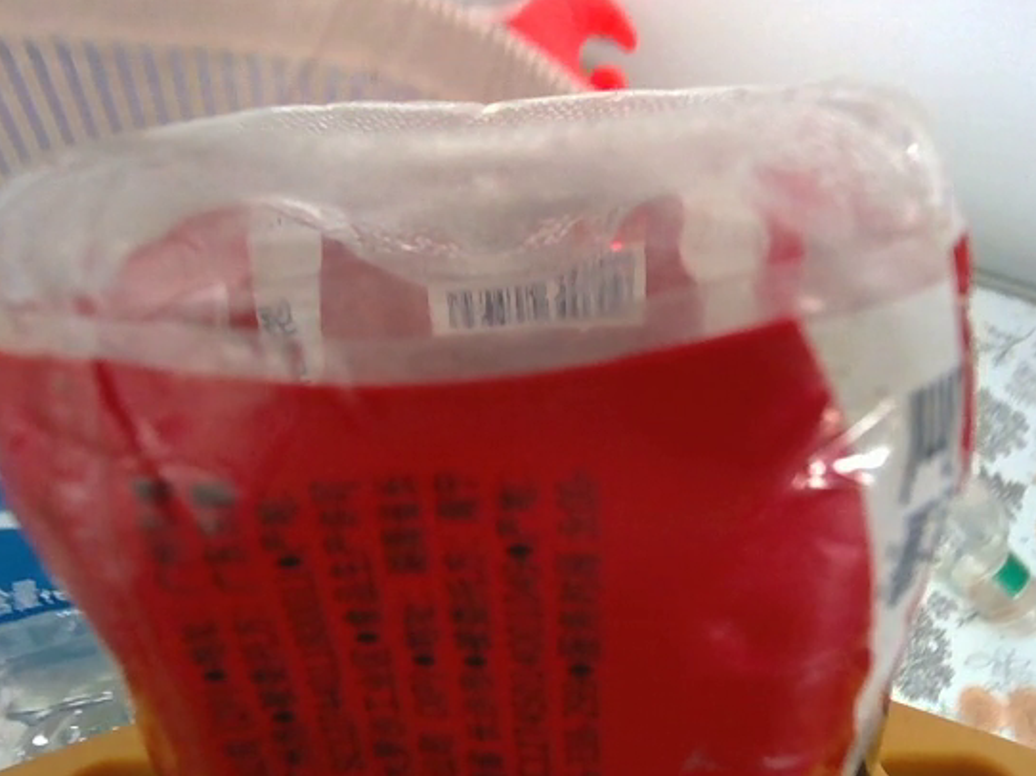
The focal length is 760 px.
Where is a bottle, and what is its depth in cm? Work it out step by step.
Location: (977, 564)
Edges: (950, 508), (1018, 631)
Apparent size = √((1018 − 950)² + (631 − 508)²) = 141 px
Actual size ≈ 9.0 cm
Distance from the camera = focal length × actual size ÷ apparent size = 760 × 9.0 ÷ 141 = 48.5 cm
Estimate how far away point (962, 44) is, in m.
0.480
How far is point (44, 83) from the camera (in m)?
0.160
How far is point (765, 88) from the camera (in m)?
0.527
